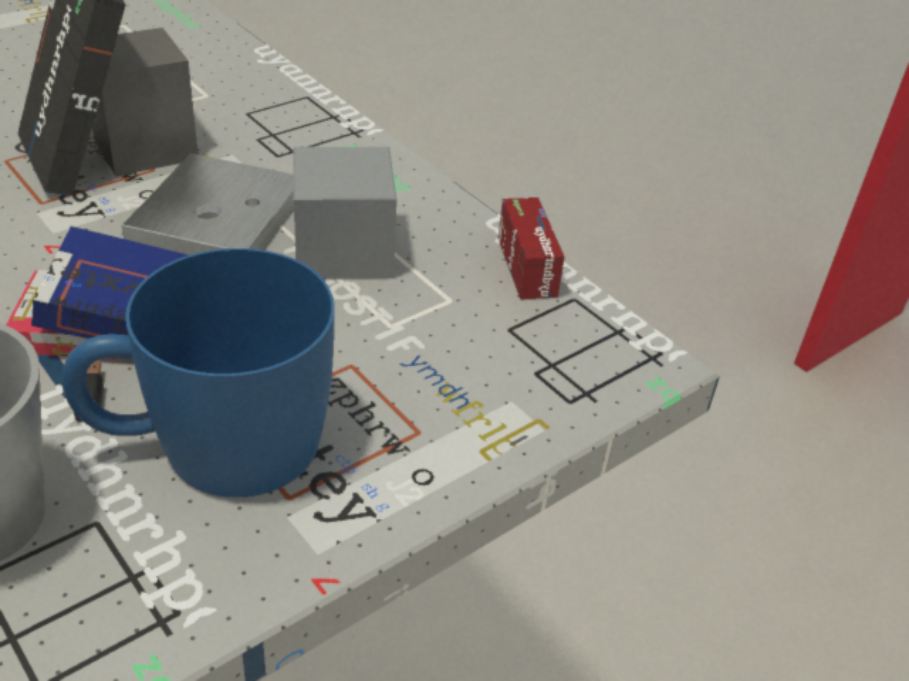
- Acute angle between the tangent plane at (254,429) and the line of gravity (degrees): 4
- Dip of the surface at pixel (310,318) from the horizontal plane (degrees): 87
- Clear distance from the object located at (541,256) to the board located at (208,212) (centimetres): 13
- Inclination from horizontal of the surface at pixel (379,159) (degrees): 0
